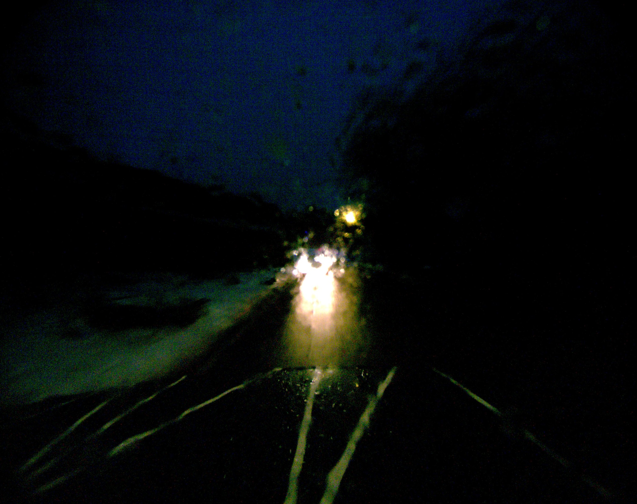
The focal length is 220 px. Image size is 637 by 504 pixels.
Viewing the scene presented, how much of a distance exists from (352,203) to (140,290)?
36.0ft

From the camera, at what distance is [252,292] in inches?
365

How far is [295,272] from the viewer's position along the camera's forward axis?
1894cm

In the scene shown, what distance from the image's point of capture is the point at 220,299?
7885 millimetres

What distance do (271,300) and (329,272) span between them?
739 cm

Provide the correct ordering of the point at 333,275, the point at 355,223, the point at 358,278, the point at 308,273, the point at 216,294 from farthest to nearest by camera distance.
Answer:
the point at 355,223, the point at 308,273, the point at 333,275, the point at 358,278, the point at 216,294

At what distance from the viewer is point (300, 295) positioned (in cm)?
903

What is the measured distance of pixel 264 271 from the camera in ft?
69.5

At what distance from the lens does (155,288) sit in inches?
385

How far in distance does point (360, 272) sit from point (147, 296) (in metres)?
11.1

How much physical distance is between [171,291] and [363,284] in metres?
7.89

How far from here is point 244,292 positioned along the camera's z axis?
925 cm

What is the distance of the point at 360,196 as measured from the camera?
1269 cm

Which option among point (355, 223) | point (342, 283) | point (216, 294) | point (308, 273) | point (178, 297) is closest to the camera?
point (178, 297)

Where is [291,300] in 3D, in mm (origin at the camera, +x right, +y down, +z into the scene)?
(-1011, 1642, 8000)

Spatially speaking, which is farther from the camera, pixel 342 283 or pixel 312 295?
pixel 342 283

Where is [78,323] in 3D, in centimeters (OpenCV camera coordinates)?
(-495, 140, 458)

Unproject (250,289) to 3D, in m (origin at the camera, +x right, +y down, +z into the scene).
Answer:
(-3.04, 1.54, 9.87)

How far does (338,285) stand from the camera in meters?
9.10

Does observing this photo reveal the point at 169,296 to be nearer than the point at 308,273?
Yes

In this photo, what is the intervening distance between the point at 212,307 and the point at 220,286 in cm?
430

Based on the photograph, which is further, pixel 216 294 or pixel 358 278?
pixel 358 278

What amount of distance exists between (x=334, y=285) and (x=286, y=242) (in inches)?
825
